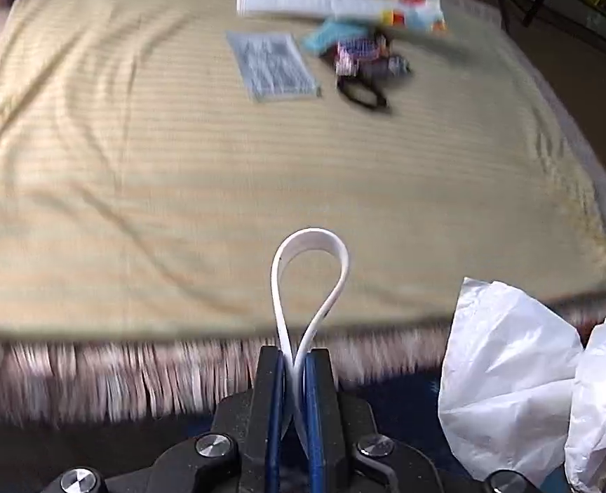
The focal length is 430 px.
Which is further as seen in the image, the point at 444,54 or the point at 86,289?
the point at 444,54

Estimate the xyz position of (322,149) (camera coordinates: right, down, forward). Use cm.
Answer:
(1.4, -6.5, 28.6)

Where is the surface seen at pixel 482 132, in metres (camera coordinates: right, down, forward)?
(0.162, -0.103, 0.358)

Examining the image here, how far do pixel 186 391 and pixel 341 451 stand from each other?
0.430ft

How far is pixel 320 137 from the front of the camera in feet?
0.953

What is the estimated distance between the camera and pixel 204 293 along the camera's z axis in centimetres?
21.2

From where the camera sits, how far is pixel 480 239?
28.7cm

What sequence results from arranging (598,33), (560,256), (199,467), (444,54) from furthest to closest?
(598,33), (444,54), (560,256), (199,467)

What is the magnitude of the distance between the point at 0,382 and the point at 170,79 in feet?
0.745

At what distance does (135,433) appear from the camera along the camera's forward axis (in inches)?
8.13

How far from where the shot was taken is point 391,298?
24.1cm

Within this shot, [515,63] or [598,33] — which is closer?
[515,63]

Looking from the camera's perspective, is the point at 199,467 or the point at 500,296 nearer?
the point at 199,467

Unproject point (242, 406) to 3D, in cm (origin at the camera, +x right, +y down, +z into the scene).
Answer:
(-1.4, 3.7, 9.6)

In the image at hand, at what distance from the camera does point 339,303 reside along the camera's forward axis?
0.756 ft

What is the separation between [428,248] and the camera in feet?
0.881

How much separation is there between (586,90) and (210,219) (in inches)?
71.63

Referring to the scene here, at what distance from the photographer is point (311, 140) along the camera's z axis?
0.940ft

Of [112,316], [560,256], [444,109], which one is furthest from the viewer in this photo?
[444,109]

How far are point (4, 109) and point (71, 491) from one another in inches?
10.52

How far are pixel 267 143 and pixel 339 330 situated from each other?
12.9cm

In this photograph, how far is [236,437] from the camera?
0.273 feet

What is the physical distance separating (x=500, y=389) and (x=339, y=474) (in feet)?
0.345
